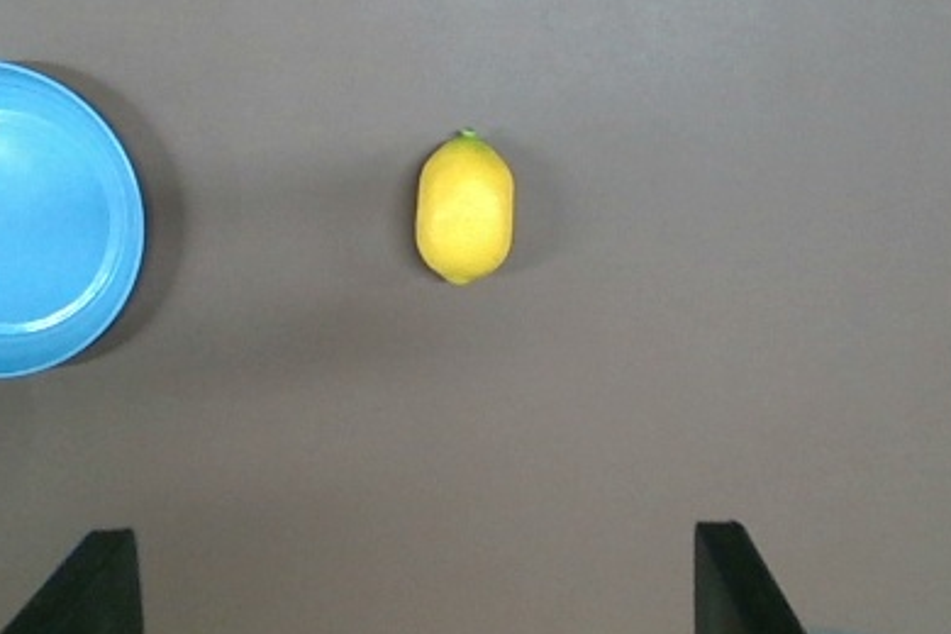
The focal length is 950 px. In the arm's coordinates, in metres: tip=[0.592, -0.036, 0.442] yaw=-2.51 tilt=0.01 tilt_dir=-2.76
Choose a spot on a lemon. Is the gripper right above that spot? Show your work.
Lemon: at (466, 179)
Spot straight below the gripper: (451, 218)
Error right in the picture ~ 0.009 m
Error up in the picture ~ 0.023 m
Picture right, in the arm's axes = (cos(yaw), sin(yaw)) = (cos(-2.51), sin(-2.51)) = (-0.807, -0.590)
Picture up, in the arm's axes = (-sin(yaw), cos(yaw)) = (0.590, -0.807)
Move = error right * picture right + error up * picture up = 0.009 * (-0.807, -0.590) + 0.023 * (0.590, -0.807) = (0.006, -0.024) m
Goal = tip + move = (0.592, -0.036) + (0.006, -0.024) = (0.598, -0.060) m
Distance to move = sqrt(0.006**2 + (-0.024)**2) = 0.025 m
Lined up (within 0.02 m)? 0.025 >= 0.02, so no
